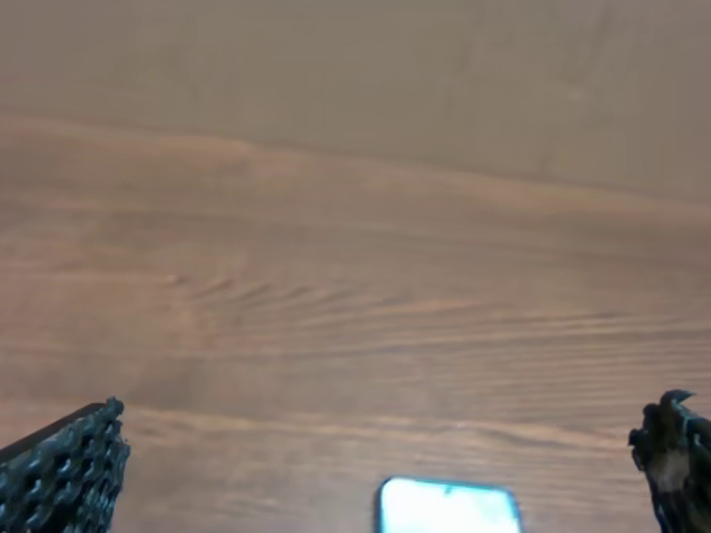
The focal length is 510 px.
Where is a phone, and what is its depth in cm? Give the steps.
Location: (422, 504)
Edge pixels: (377, 504), (516, 504)
Size in the image = 516 - 377 = 139 px
Real size: about 7.8 cm
Depth = focal length * real size / size in the image = 510 * 7.8 / 139 = 28.6 cm
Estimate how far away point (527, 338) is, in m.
0.401
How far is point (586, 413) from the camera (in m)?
0.350
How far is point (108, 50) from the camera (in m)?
0.527
